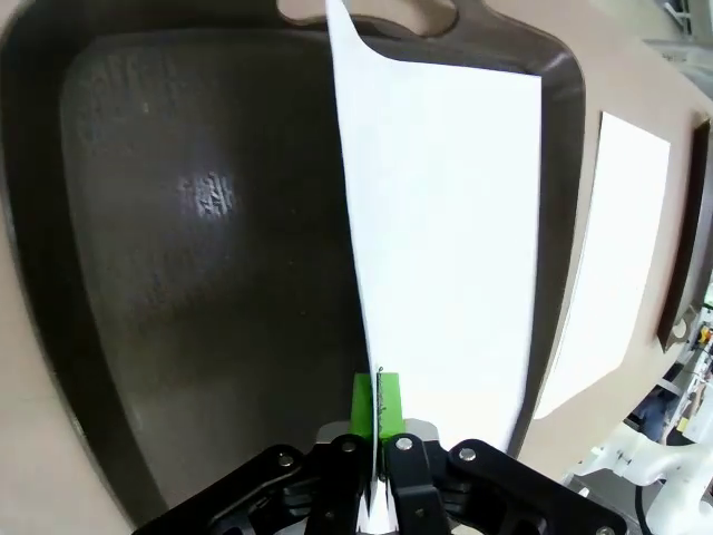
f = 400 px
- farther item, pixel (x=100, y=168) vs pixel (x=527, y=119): pixel (x=527, y=119)
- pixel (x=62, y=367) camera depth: 13cm
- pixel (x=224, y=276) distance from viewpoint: 16cm
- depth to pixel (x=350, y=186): 17cm
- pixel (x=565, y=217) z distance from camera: 24cm
